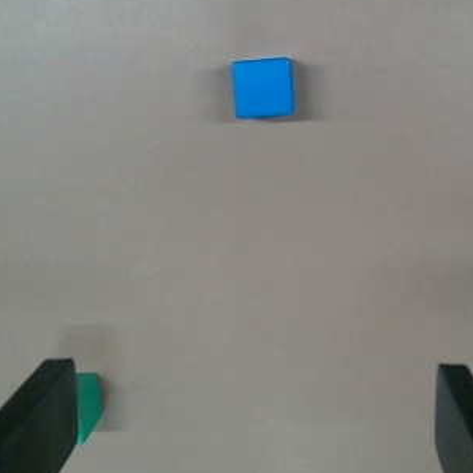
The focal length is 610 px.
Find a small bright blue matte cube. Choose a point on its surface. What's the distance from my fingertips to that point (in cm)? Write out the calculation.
Where the fingertips would meet: pixel (262, 378), depth: about 16.4 cm
Small bright blue matte cube: pixel (261, 81), depth: about 52.4 cm
Ahead = object depth - fingertip depth = 52.4 - 16.4 = 36.0 cm
Right of the fingertips: about -2.4 cm
Down from the fingertips: about -12.3 cm
Straight-line distance = sqrt(ahead^2 + right^2 + down^2) = sqrt(36.0^2 + (-2.4)^2 + (-12.3)^2) = 38.1 cm
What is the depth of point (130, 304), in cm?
60.9
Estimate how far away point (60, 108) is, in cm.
58.1
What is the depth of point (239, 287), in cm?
60.2
